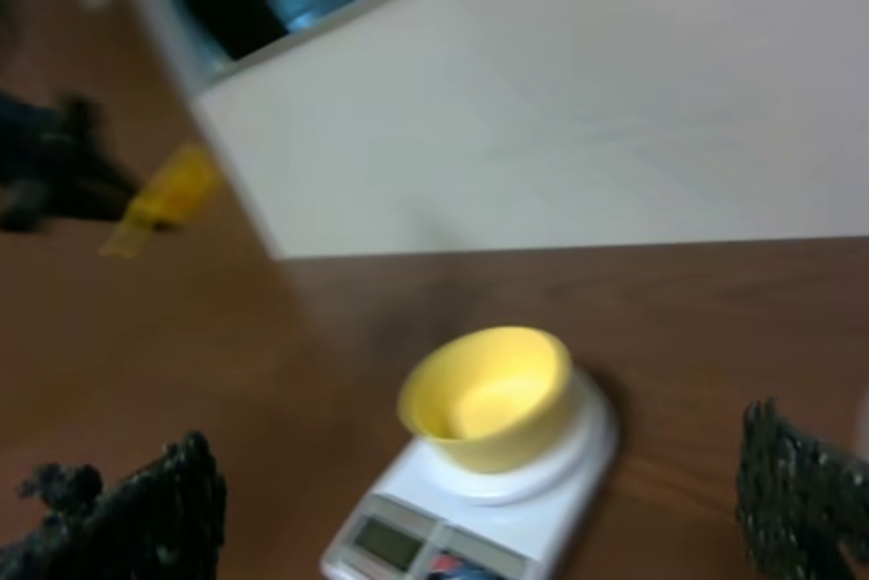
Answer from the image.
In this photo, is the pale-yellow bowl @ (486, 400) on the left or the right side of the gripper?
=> Right
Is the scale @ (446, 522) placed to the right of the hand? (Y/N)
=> N
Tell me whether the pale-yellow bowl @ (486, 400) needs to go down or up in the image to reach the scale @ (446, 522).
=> Down
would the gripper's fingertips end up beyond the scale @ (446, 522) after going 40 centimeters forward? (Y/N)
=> Y
